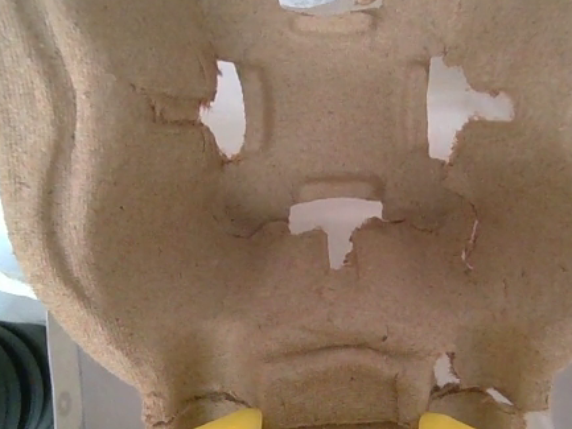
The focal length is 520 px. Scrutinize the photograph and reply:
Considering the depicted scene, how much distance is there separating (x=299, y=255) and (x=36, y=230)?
0.046m

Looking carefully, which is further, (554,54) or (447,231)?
(447,231)

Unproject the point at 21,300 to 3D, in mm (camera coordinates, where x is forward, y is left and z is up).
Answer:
(400, 195, -64)

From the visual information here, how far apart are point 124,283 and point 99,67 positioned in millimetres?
34

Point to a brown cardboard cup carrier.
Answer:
[324,157]

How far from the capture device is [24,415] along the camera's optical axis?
314mm

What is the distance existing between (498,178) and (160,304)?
0.065 m

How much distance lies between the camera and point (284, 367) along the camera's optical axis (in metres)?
0.092

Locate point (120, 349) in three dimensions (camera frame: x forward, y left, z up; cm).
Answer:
(8.8, 2.7, -2.2)

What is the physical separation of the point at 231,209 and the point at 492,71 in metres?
0.055

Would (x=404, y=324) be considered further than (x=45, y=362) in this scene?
No

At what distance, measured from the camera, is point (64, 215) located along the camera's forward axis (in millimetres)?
84

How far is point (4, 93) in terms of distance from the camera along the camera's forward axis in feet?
0.260

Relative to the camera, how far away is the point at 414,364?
0.088 metres

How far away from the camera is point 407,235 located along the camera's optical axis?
0.104 meters

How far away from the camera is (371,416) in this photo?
0.292 feet

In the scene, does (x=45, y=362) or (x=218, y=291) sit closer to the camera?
(x=218, y=291)

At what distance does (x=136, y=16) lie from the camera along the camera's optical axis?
8.6 cm
